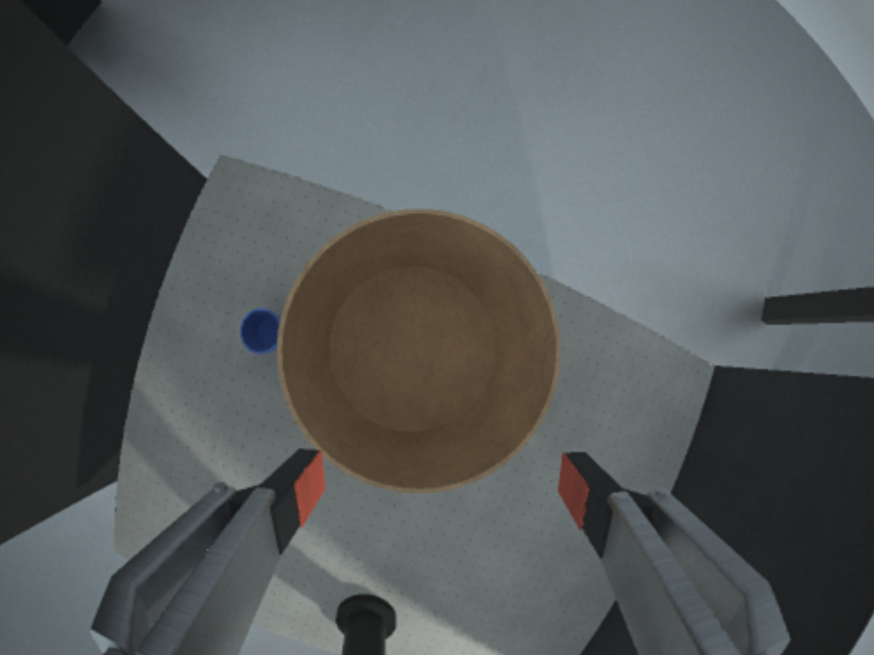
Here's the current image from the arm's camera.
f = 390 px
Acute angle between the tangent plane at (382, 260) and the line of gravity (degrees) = 10
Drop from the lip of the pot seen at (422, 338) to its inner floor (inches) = 6.1
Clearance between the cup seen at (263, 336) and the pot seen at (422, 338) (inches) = 1.4
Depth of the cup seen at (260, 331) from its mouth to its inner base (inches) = 1.7
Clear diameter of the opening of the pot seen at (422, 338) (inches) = 9.4
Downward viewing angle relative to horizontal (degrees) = 83
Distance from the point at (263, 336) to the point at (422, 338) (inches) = 7.9
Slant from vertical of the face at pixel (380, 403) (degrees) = 90
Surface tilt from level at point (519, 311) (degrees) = 85
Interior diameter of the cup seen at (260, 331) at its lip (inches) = 1.9
